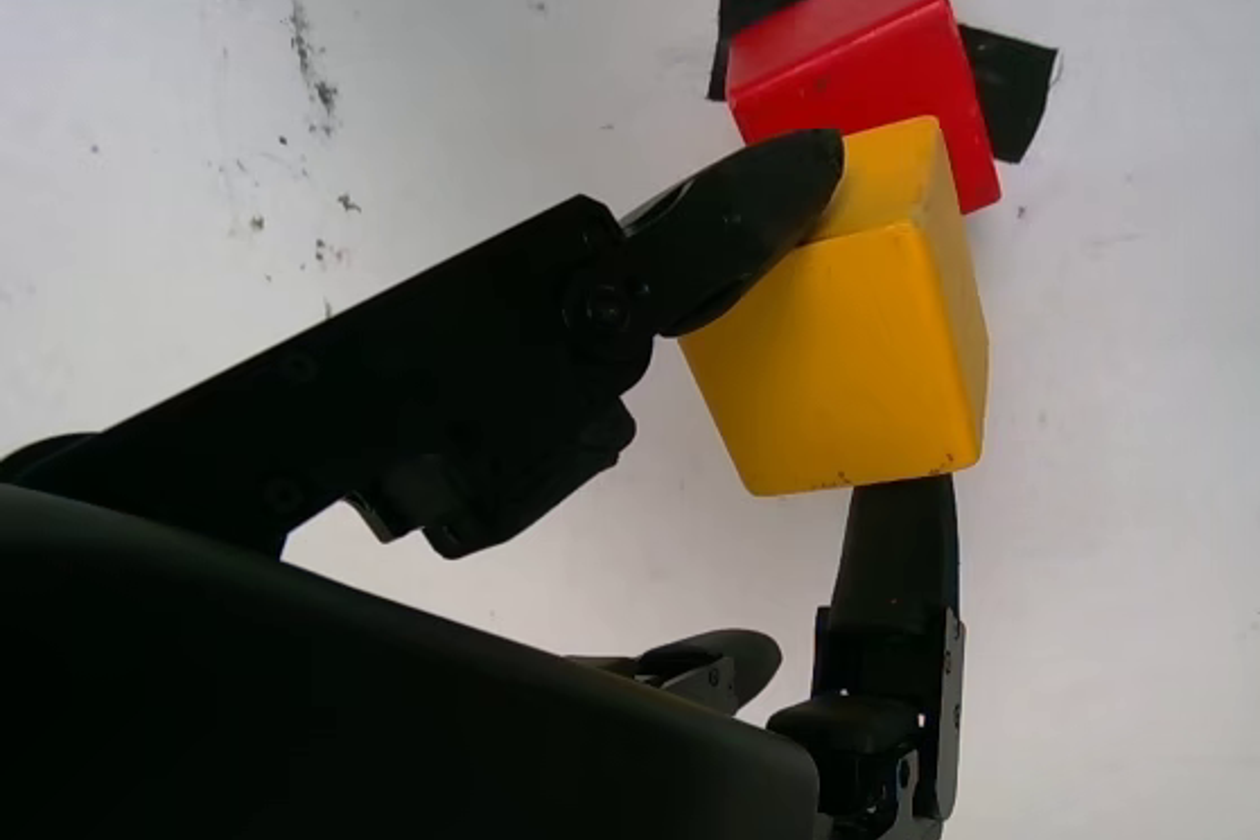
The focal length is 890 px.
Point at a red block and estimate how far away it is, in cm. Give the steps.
Location: (861, 57)
Edges: (744, 137), (972, 80)
Span in the image = √((972 - 744)² + (137 - 80)²) = 235 px
Real span ≈ 4.8 cm
Depth = focal length · real span / span in the image = 890 · 4.8 / 235 = 18.2 cm
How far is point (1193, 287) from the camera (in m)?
0.261
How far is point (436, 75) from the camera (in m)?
0.230
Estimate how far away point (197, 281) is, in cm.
27.4
